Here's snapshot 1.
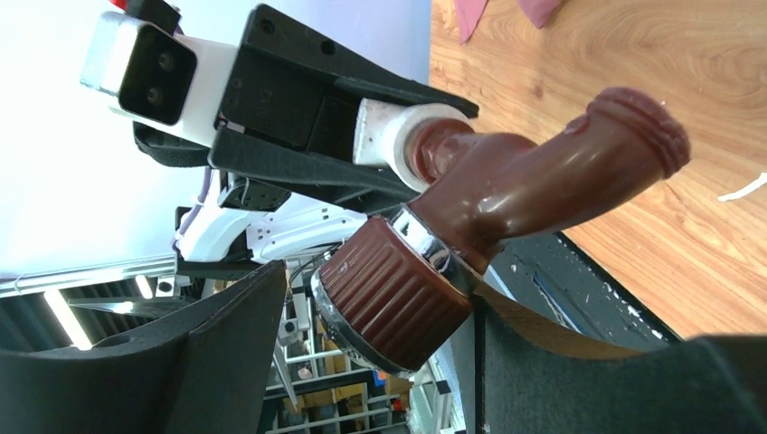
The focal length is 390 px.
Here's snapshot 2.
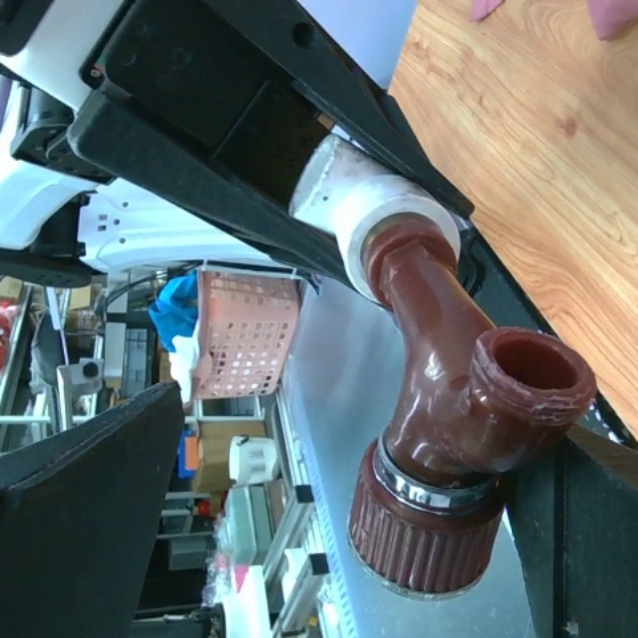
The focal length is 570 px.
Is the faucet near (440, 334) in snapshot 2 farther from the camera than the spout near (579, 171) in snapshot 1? yep
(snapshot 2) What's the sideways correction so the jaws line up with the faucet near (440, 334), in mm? right by 23 mm
